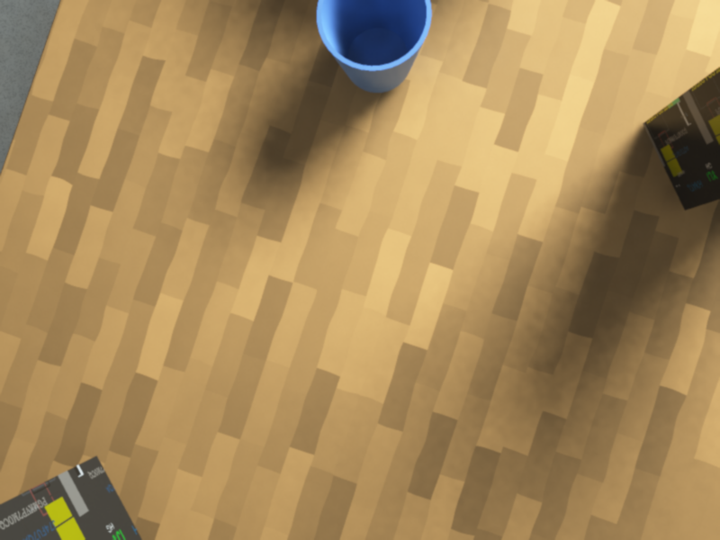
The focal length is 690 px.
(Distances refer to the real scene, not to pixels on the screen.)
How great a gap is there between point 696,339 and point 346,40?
33.2cm

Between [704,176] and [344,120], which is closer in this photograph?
[704,176]

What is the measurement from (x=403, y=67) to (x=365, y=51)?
7.0 centimetres

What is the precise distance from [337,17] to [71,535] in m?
0.381

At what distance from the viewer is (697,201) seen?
474mm

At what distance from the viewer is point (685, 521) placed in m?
0.491

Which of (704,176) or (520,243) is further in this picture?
(520,243)

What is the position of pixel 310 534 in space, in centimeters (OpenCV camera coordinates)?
(-3.7, 19.3, 50.6)

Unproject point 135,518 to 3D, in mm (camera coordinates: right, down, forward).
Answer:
(-167, 185, 514)

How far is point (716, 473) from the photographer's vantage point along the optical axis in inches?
19.32

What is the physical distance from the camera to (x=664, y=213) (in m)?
0.501

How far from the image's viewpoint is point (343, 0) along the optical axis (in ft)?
1.526

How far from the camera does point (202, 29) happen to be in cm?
52.8

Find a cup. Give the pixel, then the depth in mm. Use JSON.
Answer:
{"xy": [374, 38], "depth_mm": 516}

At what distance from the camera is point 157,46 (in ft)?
1.738

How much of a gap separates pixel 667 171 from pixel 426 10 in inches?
8.36

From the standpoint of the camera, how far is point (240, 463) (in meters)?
0.511
